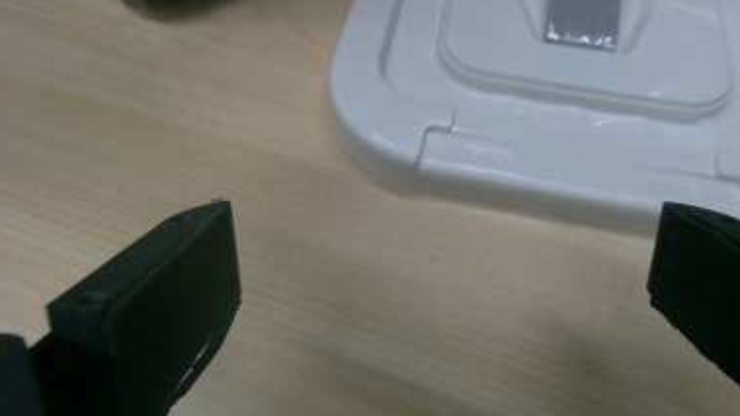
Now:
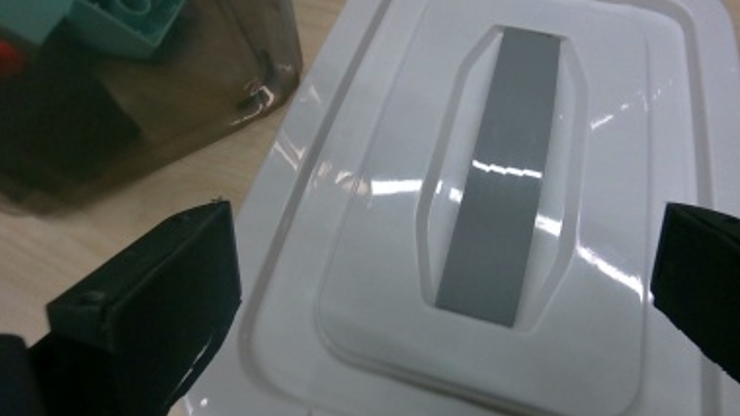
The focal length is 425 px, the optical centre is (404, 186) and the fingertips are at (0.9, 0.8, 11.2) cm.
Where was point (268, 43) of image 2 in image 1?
out of view
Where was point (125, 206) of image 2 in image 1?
[242, 11]
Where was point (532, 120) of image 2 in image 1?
out of view
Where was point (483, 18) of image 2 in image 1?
out of view
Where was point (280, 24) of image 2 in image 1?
out of view
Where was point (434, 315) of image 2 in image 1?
[544, 46]
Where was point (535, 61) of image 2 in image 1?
out of view
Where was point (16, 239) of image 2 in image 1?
[145, 37]
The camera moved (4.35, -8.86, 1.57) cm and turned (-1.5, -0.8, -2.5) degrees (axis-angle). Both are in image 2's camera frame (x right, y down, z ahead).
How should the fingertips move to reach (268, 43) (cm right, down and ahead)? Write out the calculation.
Same point in image 1: out of view, so can't triangulate
Estimated depth ≈ 16.1 cm
Right of the camera = (x - centre x) × depth / focal length = (268 - 404) × 16.1 / 425 = -5.2 cm
Down from the camera = (y - centre y) × depth / focal length = (43 - 186) × 16.1 / 425 = -5.4 cm
From the fingertips = (right, down, depth) - fingertips = (-5.2, -5.4, 16.1) - (0.9, 0.8, 11.2) = (-6.1, -6.2, 4.9) cm
Between the fingers? no
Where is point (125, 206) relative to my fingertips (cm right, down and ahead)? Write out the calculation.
Same point in image 1: (242, 11)
Lens distortion: small
Without the rotation = (242, 11) rotated by (1.5, 0.8, 2.5) degrees = (255, -8)
Shift in y = -8 - 206 = -214 px
Pixels from centre = -8 - 186 = -194 px
Depth = (focal length × move down - pixels from centre × move ahead) / shift = (425 × (-8.86) - (-194) × 1.57) / (-214) = (-3765.5 - (-304.58)) / (-214) = -3460.92 / (-214) = 16.2 cm
Right of the camera = (x - centre x) × depth / focal length = (125 - 404) × 16.2 / 425 = -10.6 cm
Down from the camera = (y - centre y) × depth / focal length = (206 - 186) × 16.2 / 425 = 0.8 cm
From the fingertips = (right, down, depth) - fingertips = (-10.6, 0.8, 16.2) - (0.9, 0.8, 11.2) = (-11.5, 0.0, 5.0) cm
Between the fingers? no
